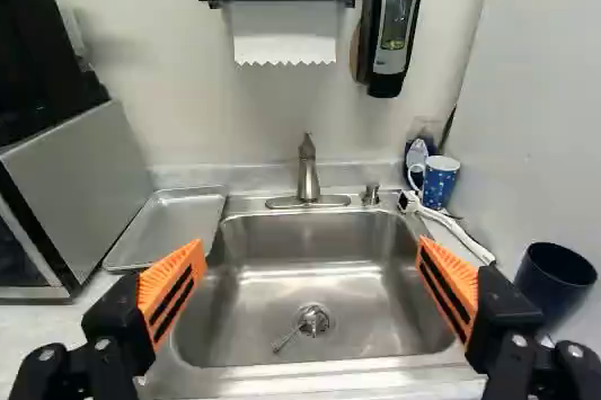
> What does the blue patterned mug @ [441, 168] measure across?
roughly 0.079 meters
